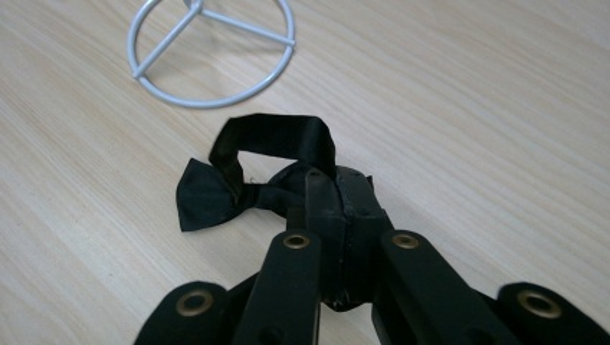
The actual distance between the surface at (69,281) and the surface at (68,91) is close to 0.145m.
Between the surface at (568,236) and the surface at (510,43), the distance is 0.156m.
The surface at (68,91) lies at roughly 0.243m from the camera.
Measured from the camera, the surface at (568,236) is 0.204m away.
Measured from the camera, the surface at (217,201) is 0.202m away.
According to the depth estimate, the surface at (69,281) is 0.197m from the camera.
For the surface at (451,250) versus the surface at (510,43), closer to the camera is the surface at (451,250).
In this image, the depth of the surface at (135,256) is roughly 0.202m.
